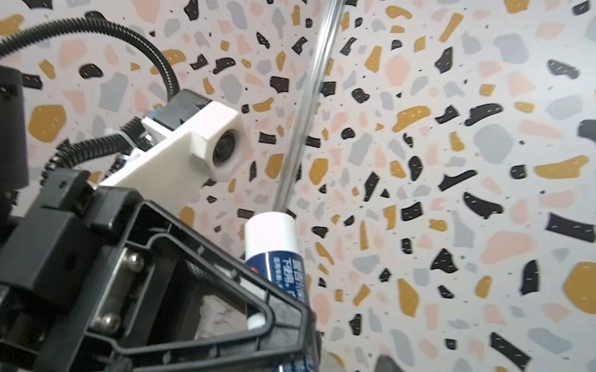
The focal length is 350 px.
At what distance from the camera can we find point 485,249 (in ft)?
1.943

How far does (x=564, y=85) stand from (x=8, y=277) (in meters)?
0.669

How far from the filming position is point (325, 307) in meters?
0.794

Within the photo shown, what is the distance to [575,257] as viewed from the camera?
0.518 meters

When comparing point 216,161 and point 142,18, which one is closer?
point 216,161

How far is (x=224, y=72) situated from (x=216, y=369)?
70.2cm

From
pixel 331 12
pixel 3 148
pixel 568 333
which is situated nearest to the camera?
pixel 3 148

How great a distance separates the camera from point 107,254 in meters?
0.121

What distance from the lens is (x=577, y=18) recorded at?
0.549 m

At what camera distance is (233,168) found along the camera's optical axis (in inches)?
7.75

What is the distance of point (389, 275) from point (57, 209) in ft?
2.150

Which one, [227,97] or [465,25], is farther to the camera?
[227,97]

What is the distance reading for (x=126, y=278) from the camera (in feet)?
0.400

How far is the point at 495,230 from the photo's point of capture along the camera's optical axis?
586 mm

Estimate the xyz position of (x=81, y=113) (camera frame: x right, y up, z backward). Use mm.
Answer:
(-391, 122, -575)

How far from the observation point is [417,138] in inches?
27.21

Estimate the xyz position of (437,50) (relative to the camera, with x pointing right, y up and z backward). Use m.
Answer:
(0.255, 0.240, -0.685)

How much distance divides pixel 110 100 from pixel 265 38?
1.198ft

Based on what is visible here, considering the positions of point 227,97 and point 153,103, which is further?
point 227,97

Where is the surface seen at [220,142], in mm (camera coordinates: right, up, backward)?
(-43, 22, -185)

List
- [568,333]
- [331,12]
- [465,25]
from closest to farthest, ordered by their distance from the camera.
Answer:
[568,333] → [465,25] → [331,12]

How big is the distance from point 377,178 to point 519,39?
313 millimetres

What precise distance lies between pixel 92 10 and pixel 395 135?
0.603m
